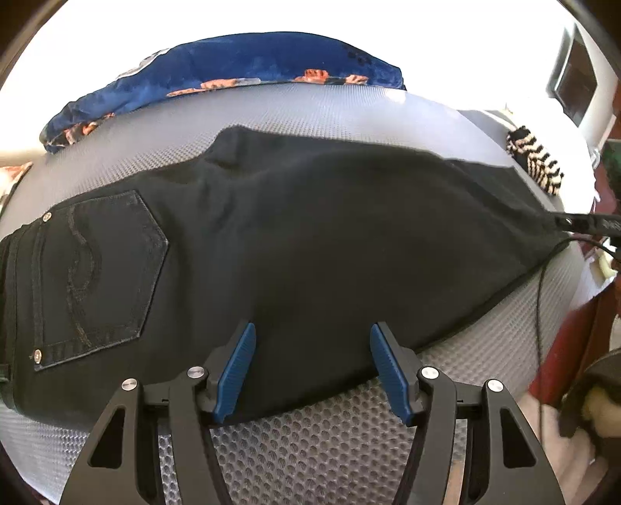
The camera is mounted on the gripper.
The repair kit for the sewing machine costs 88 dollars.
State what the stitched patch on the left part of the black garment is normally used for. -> Holding small items, as a pocket
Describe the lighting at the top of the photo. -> Very bright and overexposed
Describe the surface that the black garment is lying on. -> It is lying on a grey, textured surface with a pattern of small bumps.
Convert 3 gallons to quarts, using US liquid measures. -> 3 US gallons is equal to 12 quarts.
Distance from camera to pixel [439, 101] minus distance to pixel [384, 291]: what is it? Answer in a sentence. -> Measured from the camera, pixel [439, 101] sits behind pixel [384, 291] by 42.9 centimetres.
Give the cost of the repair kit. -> 88 dollars
